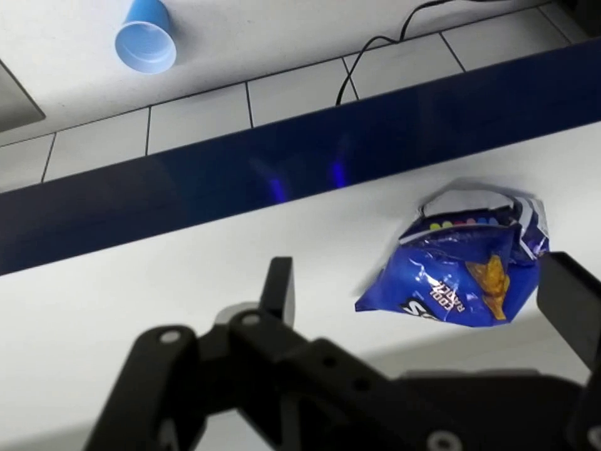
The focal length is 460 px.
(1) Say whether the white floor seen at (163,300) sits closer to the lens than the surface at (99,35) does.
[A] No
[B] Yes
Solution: B
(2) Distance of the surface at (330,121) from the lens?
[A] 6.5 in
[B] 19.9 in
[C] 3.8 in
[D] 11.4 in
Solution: D
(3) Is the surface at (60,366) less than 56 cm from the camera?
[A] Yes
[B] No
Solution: A
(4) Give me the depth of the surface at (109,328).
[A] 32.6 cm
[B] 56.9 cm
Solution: A
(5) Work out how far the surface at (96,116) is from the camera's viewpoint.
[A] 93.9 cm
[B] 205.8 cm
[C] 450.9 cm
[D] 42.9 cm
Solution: A
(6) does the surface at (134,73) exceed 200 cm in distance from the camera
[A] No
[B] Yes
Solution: A
